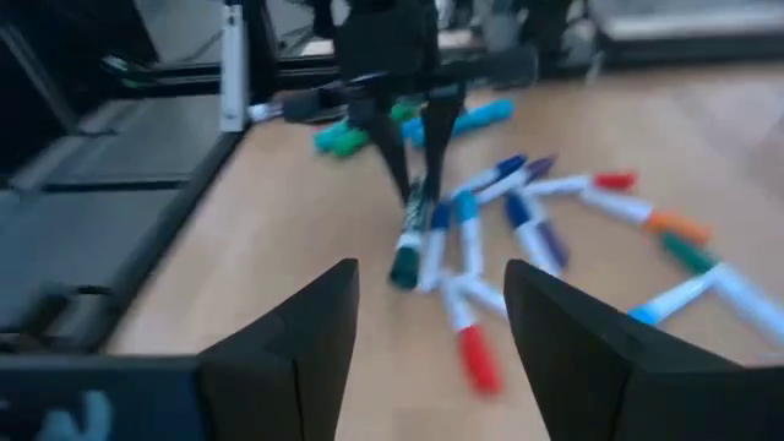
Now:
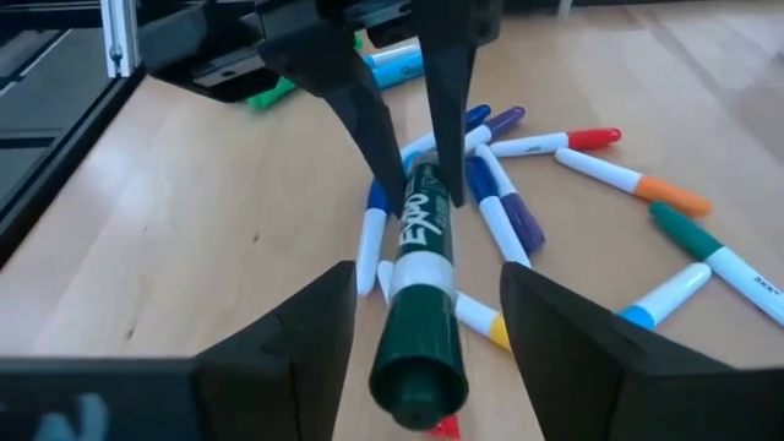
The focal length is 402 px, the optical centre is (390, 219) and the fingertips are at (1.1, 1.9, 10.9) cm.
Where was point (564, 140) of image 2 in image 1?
[587, 181]
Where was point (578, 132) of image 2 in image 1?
[601, 175]
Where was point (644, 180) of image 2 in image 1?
[655, 213]
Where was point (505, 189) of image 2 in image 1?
[536, 219]
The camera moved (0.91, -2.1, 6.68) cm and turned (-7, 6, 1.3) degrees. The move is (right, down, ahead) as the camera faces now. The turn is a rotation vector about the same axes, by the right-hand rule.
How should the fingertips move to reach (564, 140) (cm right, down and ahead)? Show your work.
Match in image 1: (587, 181)
Lens distortion: small
With the camera's turn undone = (587, 181) rotated by (7, -6, -1.3) degrees = (539, 129)
Shift in x = 539 - 564 = -25 px
Pixels from centre = 539 - 390 = 149 px
Depth = (focal length * move right - pixels from centre * move ahead) / shift = (402 * 0.91 - 149 * 6.68) / (-25) = (365.82 - 995.32) / (-25) = -629.5 / (-25) = 25.2 cm
Right of the camera = (x - centre x) * depth / focal length = (564 - 390) * 25.2 / 402 = 10.9 cm
Down from the camera = (y - centre y) * depth / focal length = (140 - 219) * 25.2 / 402 = -5.0 cm
Offset = (right, down, depth) - fingertips = (10.9, -5.0, 25.2) - (1.1, 1.9, 10.9) = (9.8, -6.9, 14.3) cm
Between the fingers? no
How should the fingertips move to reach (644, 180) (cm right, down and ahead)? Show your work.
Match in image 1: (655, 213)
Lens distortion: small
With the camera's turn undone = (655, 213) rotated by (7, -6, -1.3) degrees = (600, 160)
Shift in x = 600 - 644 = -44 px
Pixels from centre = 600 - 390 = 210 px
Depth = (focal length * move right - pixels from centre * move ahead) / shift = (402 * 0.91 - 210 * 6.68) / (-44) = (365.82 - 1402.8) / (-44) = -1036.98 / (-44) = 23.6 cm
Right of the camera: about 15.1 cm
Down from the camera: about -2.3 cm
Offset = (right, down, depth) - fingertips = (15.1, -2.3, 23.6) - (1.1, 1.9, 10.9) = (14.0, -4.2, 12.7) cm
Between the fingers? no
